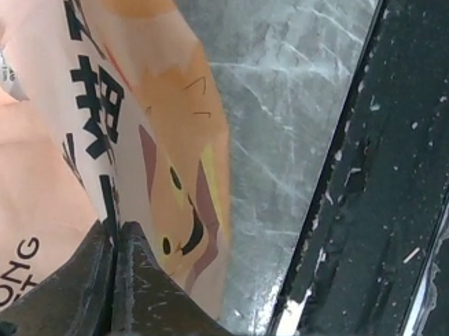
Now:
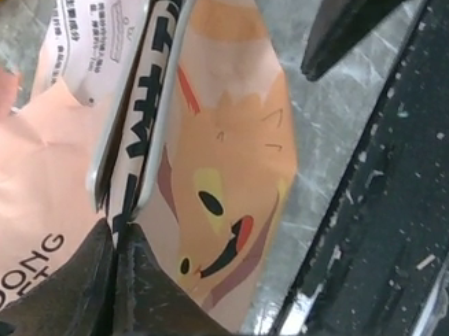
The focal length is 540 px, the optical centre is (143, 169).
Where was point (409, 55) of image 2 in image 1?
[376, 46]
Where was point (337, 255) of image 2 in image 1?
[322, 258]
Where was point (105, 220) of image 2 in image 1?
moved
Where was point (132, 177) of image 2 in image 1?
moved
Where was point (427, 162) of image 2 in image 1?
[404, 154]
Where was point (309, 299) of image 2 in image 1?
[299, 304]
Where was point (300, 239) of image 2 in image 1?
[284, 245]
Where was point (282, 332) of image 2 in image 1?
[277, 335]
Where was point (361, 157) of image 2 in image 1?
[337, 155]
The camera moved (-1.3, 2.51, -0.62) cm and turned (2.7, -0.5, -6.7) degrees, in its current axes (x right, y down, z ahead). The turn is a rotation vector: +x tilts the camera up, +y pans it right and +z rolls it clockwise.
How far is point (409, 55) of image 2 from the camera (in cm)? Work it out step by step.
Match in image 1: (376, 46)
Lens distortion: small
Corrected for the turn = (376, 46) rotated by (-2.7, 0.5, 6.7) degrees = (391, 100)
Disparity in y = 100 - 55 = 45 px
Pixels from centre = 100 - 169 = -69 px
Depth = (focal length × move down - pixels from centre × move ahead) / disparity = (540 × 2.51 - (-69) × (-0.62)) / 45 = (1355.4 - 42.78) / 45 = 1312.62 / 45 = 29.2 cm
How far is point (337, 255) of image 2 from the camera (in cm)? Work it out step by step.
Match in image 1: (322, 258)
Lens distortion: small
Corrected for the turn = (322, 258) rotated by (-2.7, 0.5, 6.7) degrees = (316, 306)
Disparity in y = 306 - 255 = 51 px
Pixels from centre = 306 - 169 = 137 px
Depth = (focal length × move down - pixels from centre × move ahead) / disparity = (540 × 2.51 - 137 × (-0.62)) / 51 = (1355.4 - (-84.94)) / 51 = 1440.34 / 51 = 28.2 cm
